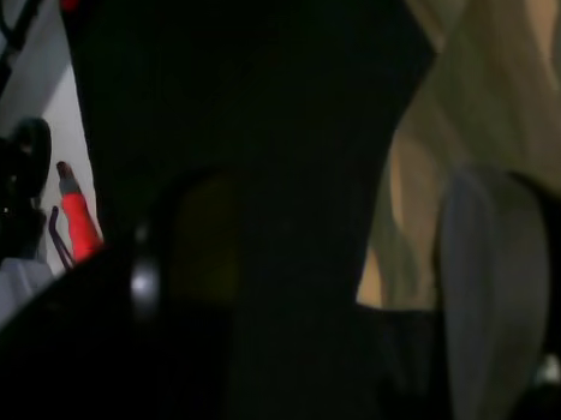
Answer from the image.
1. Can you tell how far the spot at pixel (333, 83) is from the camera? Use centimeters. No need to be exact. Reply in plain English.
About 28 cm from the camera.
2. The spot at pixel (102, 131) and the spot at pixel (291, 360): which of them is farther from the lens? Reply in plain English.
The spot at pixel (102, 131), it's more distant.
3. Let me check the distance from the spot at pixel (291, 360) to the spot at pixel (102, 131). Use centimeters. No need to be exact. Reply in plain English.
They're about 26 cm apart.
